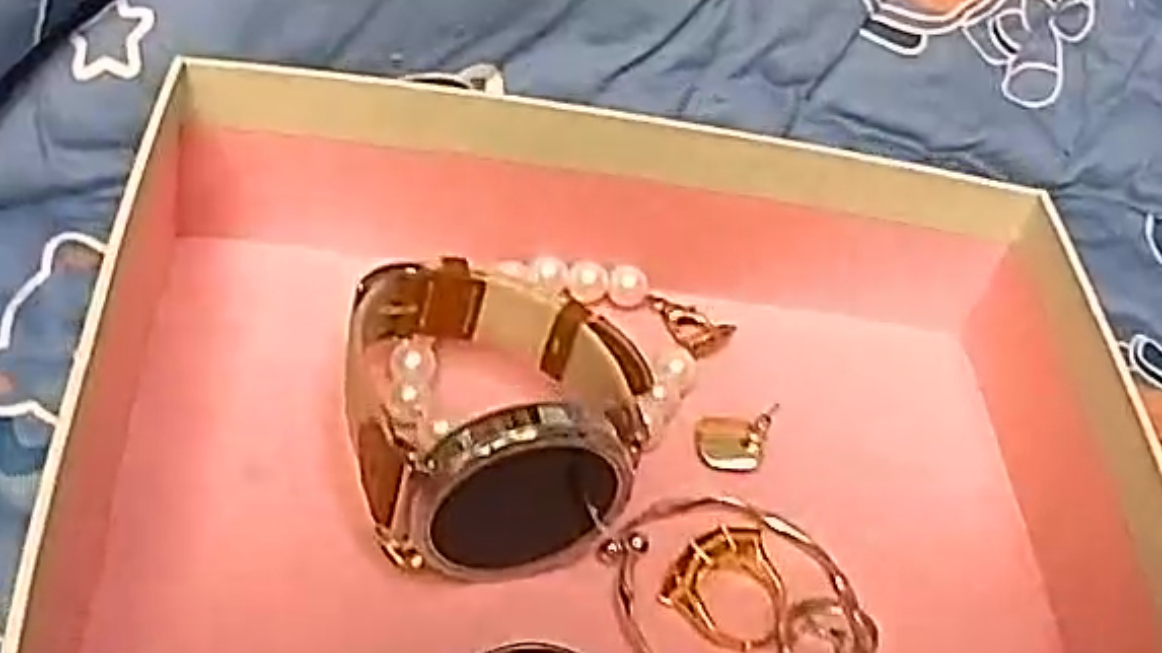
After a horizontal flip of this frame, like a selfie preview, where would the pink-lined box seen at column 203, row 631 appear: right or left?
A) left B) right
B

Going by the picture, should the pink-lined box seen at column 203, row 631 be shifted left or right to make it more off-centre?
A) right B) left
B

